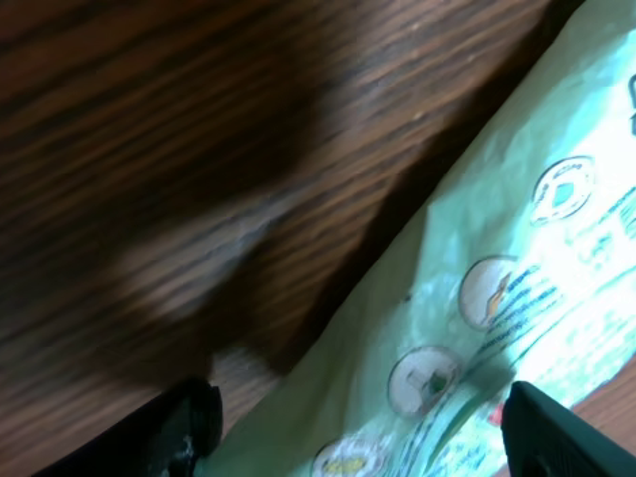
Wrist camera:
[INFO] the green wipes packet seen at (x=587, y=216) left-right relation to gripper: right
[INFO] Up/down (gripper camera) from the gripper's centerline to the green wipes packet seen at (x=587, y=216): up
